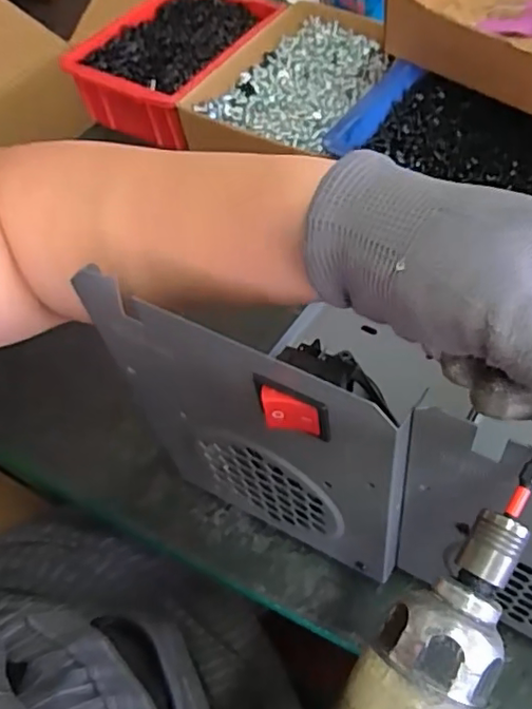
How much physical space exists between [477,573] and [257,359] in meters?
0.11

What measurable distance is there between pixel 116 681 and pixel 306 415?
258mm

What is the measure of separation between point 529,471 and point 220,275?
0.471 feet

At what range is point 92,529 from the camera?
544 mm

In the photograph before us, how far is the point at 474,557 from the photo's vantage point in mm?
172

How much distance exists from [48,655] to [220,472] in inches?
6.22

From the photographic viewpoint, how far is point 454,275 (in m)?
0.17

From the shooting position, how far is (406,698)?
155 mm

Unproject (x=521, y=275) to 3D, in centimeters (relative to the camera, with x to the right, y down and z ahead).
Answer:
(7.5, -2.2, 17.0)

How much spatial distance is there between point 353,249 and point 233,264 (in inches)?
2.56

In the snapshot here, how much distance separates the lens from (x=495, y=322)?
0.545 ft

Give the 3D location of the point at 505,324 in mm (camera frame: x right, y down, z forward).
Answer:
(69, -8, 166)

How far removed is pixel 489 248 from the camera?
0.569 feet

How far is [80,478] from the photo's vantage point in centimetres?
44.7

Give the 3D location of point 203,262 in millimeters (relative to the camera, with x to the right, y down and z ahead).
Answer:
(-21, -33, 262)

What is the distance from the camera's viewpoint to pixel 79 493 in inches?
17.44

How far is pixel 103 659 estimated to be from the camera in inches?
15.39
